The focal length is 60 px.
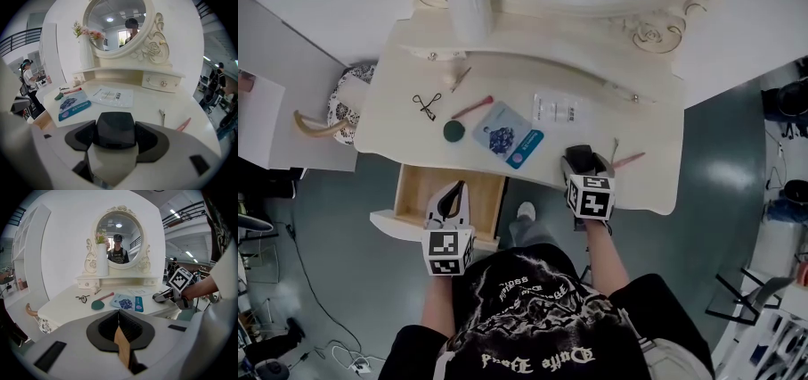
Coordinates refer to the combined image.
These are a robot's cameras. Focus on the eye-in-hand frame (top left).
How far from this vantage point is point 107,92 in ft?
0.743

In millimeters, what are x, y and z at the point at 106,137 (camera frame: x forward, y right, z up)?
(82, -17, -74)

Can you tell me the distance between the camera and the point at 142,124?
0.295 feet

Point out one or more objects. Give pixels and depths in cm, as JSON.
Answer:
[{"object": "small black block", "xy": [114, 124], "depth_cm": 9.9}]

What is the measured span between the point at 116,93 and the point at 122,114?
0.109 metres

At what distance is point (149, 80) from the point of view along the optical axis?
0.213 metres

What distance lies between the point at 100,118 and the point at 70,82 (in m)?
0.530

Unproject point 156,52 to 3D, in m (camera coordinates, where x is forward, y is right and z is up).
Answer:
(0.216, 0.211, 0.221)

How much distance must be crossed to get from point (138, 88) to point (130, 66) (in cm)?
16.6

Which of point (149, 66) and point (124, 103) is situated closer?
point (124, 103)

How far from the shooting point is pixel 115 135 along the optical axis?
84 mm

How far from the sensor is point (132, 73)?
32.9cm

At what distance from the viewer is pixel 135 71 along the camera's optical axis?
316 millimetres

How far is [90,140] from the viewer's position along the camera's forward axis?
0.261 feet

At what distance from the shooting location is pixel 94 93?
0.226 m

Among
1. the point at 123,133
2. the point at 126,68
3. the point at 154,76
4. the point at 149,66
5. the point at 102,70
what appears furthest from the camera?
the point at 102,70

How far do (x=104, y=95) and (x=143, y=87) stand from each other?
0.177 m

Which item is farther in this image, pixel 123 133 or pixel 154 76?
pixel 154 76
